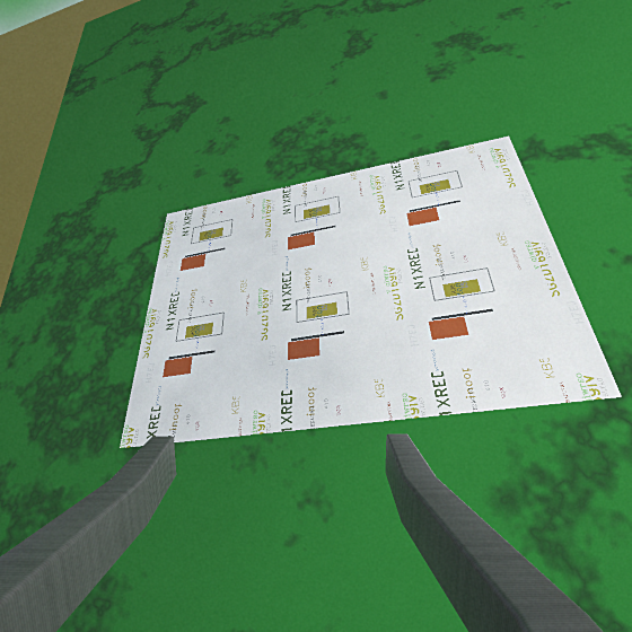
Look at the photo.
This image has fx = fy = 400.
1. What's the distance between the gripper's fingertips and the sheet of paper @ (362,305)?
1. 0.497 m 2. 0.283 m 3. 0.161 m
3
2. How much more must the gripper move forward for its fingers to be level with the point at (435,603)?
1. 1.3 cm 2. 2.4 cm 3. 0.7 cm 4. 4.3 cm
4
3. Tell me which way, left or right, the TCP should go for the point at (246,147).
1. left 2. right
1
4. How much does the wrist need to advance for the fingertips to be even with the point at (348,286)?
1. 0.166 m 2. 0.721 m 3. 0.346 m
1
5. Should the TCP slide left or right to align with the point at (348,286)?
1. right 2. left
1
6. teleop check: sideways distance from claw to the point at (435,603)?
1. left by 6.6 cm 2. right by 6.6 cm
2
